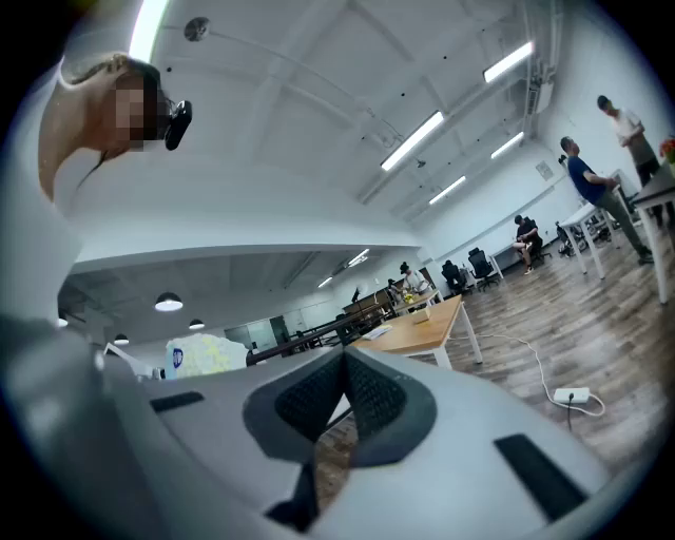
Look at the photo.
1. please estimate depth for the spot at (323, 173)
Roughly 3.0 meters from the viewpoint.
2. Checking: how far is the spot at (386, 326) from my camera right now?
Roughly 1.6 meters from the viewpoint.
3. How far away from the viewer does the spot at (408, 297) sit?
2.8 meters or so.
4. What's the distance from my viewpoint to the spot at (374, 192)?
It's about 3.7 meters away.
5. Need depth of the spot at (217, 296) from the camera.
I'd estimate 5.8 meters.
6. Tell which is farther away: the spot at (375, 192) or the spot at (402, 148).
The more distant is the spot at (375, 192).
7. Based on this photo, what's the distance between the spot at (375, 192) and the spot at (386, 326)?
About 3.3 meters, straight-line.
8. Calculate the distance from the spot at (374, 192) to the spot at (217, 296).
They're about 7.2 meters apart.
